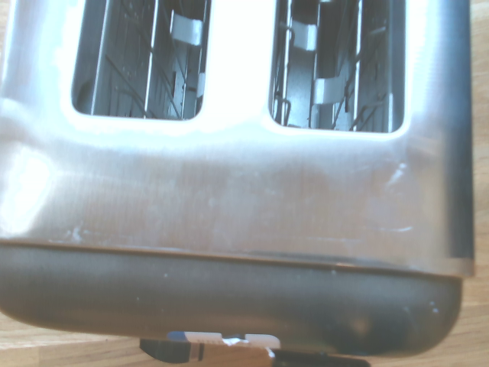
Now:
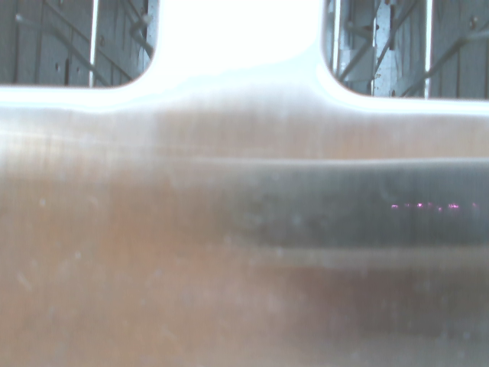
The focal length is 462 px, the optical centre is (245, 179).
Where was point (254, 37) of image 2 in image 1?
[241, 104]
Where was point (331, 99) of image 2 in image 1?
[270, 130]
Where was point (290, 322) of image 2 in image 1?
[251, 216]
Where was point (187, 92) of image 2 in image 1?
[214, 125]
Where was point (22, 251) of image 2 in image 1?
[145, 185]
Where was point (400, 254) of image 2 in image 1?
[295, 190]
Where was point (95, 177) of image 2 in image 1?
[176, 157]
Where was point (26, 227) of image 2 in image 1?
[147, 176]
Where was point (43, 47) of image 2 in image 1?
[120, 102]
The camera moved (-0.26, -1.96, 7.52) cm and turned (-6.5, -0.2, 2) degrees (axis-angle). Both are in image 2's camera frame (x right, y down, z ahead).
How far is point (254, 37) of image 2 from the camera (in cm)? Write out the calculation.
In image 1: (241, 104)
Lens distortion: small
Corrected for the turn = (241, 104) rotated by (6.5, 0.2, -2) degrees = (239, 49)
Parallax in x = 239 − 254 = -15 px
Pixels from centre = 239 − 245 = -6 px
Depth = (focal length × move right − pixels from centre × move ahead) ÷ parallax = (462 × (-0.26) − (-6) × 7.52) ÷ (-15) = (-120.12 − (-45.12)) ÷ (-15) = -75 ÷ (-15) = 5.0 cm
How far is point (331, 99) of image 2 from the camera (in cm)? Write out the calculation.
In image 1: (270, 130)
Lens distortion: small
Corrected for the turn = (270, 130) rotated by (6.5, 0.2, -2) degrees = (269, 75)
Parallax in x = 269 − 331 = -62 px
Pixels from centre = 269 − 245 = 24 px
Depth = (focal length × move right − pixels from centre × move ahead) ÷ parallax = (462 × (-0.26) − 24 × 7.52) ÷ (-62) = (-120.12 − 180.48) ÷ (-62) = -300.6 ÷ (-62) = 4.8 cm
